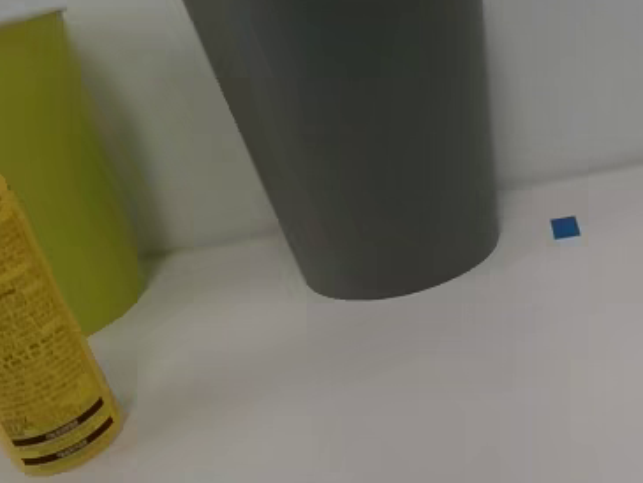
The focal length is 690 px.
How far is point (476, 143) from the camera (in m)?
0.466
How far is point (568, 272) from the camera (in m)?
0.458
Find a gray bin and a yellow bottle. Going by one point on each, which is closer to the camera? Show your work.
Gray bin: pixel (358, 111), depth ~ 41.9 cm
Yellow bottle: pixel (29, 348), depth ~ 34.8 cm
Compare the depths: 34.8 < 41.9
Answer: yellow bottle
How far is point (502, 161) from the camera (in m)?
0.613
